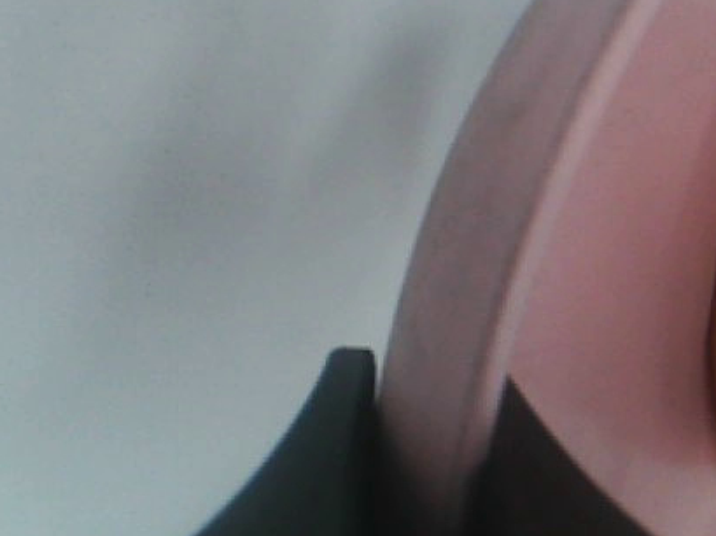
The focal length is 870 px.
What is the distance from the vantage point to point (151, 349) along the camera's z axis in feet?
0.747

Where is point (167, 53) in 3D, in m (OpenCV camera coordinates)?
(-0.049, -0.055, 0.224)

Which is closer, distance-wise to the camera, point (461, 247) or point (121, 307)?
point (461, 247)

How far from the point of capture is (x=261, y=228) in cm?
24.2

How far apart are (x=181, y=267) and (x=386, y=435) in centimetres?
14.3

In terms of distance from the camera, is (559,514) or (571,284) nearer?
(559,514)

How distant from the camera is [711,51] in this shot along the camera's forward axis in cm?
14.1

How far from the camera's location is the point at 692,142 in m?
0.147

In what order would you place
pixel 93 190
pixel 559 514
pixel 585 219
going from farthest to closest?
pixel 93 190 > pixel 585 219 > pixel 559 514

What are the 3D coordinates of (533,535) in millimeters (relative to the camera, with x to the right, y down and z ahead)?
(15, 22, 76)

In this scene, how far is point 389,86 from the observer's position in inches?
10.24

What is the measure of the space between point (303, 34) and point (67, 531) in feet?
0.461

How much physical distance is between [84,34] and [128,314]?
70 millimetres

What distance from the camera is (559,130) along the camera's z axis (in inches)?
3.32

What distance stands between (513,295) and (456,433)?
15 millimetres

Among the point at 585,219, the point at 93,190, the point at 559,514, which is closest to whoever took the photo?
the point at 559,514

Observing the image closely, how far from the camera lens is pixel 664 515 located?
0.515ft

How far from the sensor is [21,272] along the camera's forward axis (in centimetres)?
21.1

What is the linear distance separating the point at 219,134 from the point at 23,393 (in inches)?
3.10

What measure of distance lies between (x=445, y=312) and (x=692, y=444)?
0.091m

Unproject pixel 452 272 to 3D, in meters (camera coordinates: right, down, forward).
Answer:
(0.010, 0.000, 0.093)

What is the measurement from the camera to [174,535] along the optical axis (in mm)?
234
